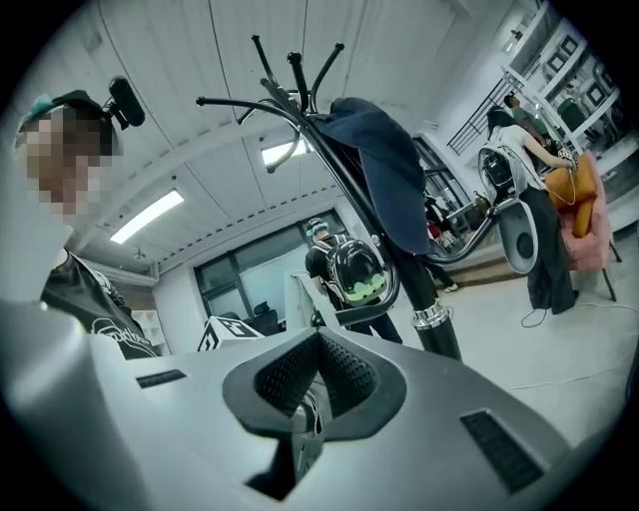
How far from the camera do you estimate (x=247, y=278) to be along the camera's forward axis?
3.001 metres

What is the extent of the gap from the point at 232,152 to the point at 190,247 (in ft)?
7.375

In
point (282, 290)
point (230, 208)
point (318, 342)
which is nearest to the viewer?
point (318, 342)

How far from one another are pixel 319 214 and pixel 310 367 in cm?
364.9

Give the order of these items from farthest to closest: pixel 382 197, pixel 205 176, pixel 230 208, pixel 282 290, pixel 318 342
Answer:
1. pixel 282 290
2. pixel 230 208
3. pixel 205 176
4. pixel 382 197
5. pixel 318 342

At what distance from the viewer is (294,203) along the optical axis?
3.081 metres

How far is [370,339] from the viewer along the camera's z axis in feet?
0.275

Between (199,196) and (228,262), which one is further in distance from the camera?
(228,262)

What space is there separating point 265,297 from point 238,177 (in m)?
2.265

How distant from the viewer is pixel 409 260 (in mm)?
164

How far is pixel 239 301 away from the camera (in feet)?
9.216

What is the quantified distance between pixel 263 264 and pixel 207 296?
140.9cm

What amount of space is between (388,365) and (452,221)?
13.463 ft

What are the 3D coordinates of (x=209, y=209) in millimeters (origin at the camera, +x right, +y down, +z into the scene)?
(-1763, -729, 2057)

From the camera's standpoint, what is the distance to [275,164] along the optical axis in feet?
1.011

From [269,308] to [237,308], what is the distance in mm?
940

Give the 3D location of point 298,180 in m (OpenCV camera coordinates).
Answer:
(-0.377, -1.337, 2.538)

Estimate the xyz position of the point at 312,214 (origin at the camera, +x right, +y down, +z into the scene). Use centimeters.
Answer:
(-16.5, -94.5, 345.4)

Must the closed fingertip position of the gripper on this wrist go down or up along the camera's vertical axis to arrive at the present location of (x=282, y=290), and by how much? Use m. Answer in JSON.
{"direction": "down", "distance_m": 0.705}

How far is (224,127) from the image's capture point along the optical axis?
1.110 metres

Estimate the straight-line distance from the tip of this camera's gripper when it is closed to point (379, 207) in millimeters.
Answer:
126

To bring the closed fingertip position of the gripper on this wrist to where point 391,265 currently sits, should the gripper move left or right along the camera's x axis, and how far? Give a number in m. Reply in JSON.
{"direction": "right", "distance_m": 0.096}

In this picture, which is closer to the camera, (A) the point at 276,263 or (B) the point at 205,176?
(B) the point at 205,176

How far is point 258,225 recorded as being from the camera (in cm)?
292.7

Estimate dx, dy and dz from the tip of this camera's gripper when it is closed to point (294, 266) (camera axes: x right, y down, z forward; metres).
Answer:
(-0.533, 0.219, 3.111)

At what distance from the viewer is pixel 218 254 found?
2.990 metres

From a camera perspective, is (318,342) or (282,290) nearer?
(318,342)
